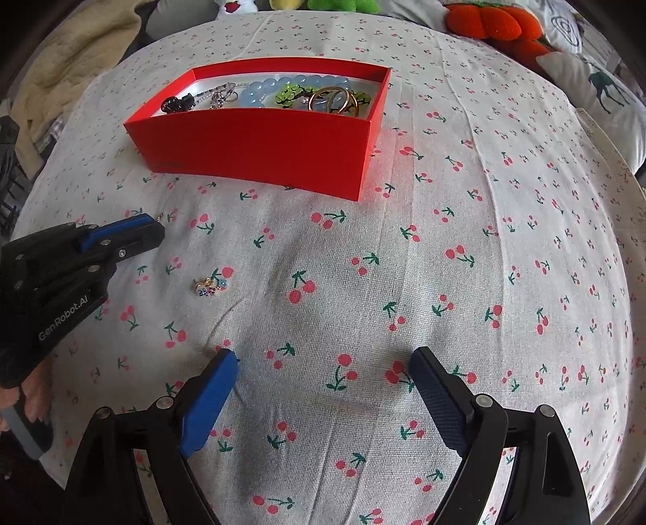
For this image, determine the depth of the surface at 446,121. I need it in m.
0.172 meters
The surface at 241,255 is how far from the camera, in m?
0.129 meters
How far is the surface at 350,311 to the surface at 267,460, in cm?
7.9 centimeters
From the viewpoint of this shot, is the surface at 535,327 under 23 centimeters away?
Yep
